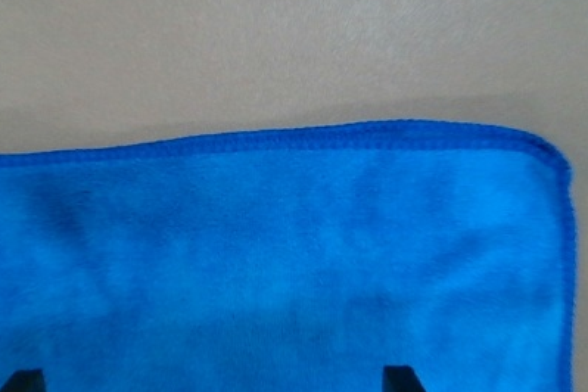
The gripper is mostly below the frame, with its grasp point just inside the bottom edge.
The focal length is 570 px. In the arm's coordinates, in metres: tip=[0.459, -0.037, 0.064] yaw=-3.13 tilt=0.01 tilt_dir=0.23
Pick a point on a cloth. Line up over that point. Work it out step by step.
Cloth: at (211, 294)
Where the gripper would land: (226, 300)
Offset right in the image ≈ -0.007 m
Offset up in the image ≈ 0.003 m
Image right, in the arm's axes = (cos(yaw), sin(yaw)) = (cos(-3.13), sin(-3.13)) = (-1.000, -0.012)
Image up, in the arm's axes = (-sin(yaw), cos(yaw)) = (0.012, -1.000)
Move = offset right × image right + offset up × image up = -0.007 × (-1.000, -0.012) + 0.003 × (0.012, -1.000) = (0.007, -0.003) m
Goal = tip + move = (0.459, -0.037) + (0.007, -0.003) = (0.466, -0.040) m
Distance to move = √(0.007² + (-0.003)²) = 0.008 m
Lined up before the move (within 0.02 m)? 0.008 < 0.02, so yes
